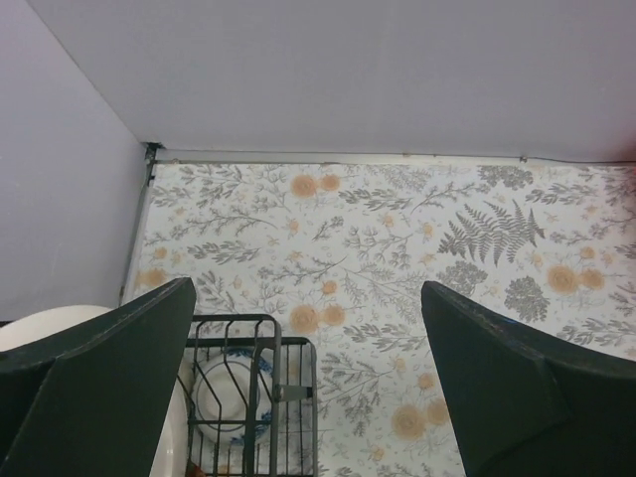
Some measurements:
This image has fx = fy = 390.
[request] What's the 3D distance the spot at pixel x=595, y=59 to the spot at pixel x=135, y=371, in centimetres? A rough figure will do.
[reply] 56
[request] Which object has the greater depth, the spot at pixel x=135, y=371 or the spot at pixel x=471, y=113?
[reply] spot at pixel x=471, y=113
[request] What's the camera depth reading for the spot at pixel x=193, y=389, in centimetres? A rough figure will do.
[reply] 45
[request] Camera distance of the spot at pixel x=595, y=59, in centimetres? A rough figure will do.
[reply] 44
[request] how far between the spot at pixel x=156, y=204 and the spot at pixel x=193, y=389
I need it in centimetres. A rough figure will do.
[reply] 29
[request] am i right that the spot at pixel x=212, y=329 is further from camera than the spot at pixel x=50, y=407
Reply YES or NO.
[reply] YES
[request] Measure the spot at pixel x=471, y=113 to the spot at pixel x=50, y=407, straight line. I need it in centimetres. A rough figure will do.
[reply] 58
